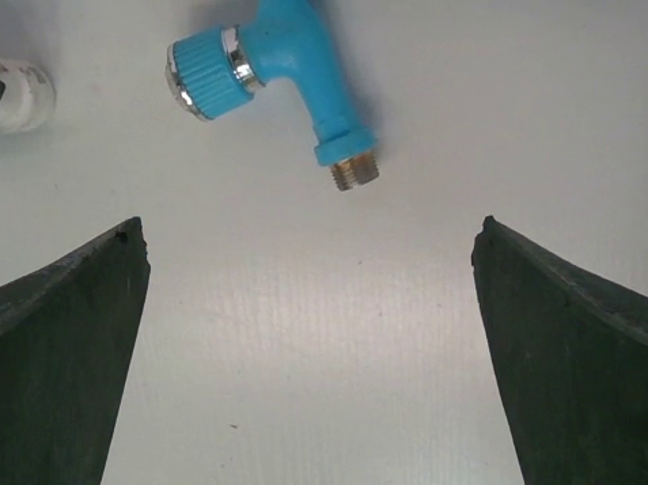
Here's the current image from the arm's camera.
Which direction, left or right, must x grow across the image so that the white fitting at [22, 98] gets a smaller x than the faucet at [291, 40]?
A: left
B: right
B
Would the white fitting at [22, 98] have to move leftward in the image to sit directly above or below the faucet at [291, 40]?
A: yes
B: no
B
